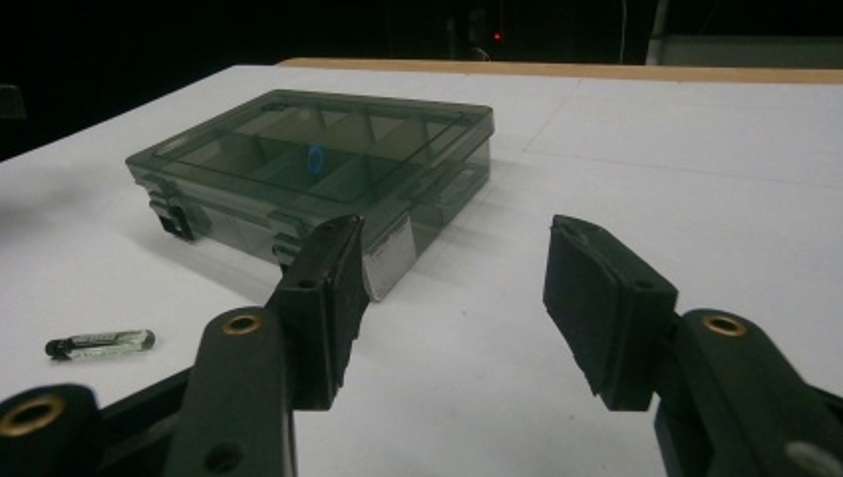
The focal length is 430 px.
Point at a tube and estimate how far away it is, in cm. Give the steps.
Pixel: (102, 344)
Edge pixels: (46, 350), (153, 339)
Size in the image = √((153 - 46)² + (350 - 339)²) = 108 px
True size ≈ 5.2 cm
Depth = focal length · true size / size in the image = 430 · 5.2 / 108 = 20.7 cm
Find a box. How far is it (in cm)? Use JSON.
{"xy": [321, 163], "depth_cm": 26.7}
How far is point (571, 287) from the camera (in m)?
0.093
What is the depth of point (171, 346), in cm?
20.4
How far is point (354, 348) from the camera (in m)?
0.187
